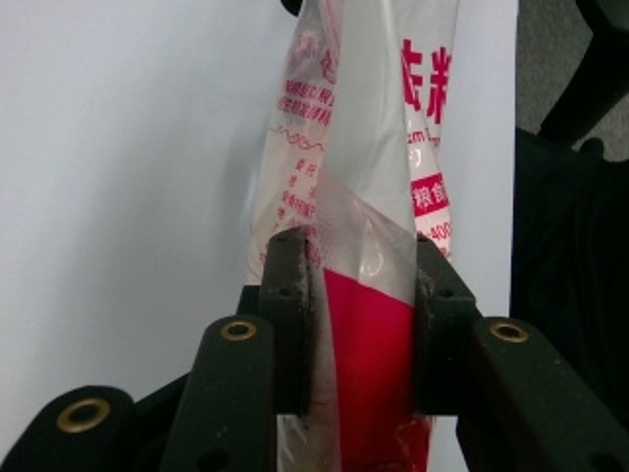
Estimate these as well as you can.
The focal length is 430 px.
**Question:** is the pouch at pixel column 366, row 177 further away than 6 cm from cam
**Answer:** Yes.

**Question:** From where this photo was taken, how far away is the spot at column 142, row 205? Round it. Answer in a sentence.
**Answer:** The depth is 28 cm.

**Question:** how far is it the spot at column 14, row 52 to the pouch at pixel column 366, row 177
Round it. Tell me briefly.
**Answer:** Just about 34 cm.

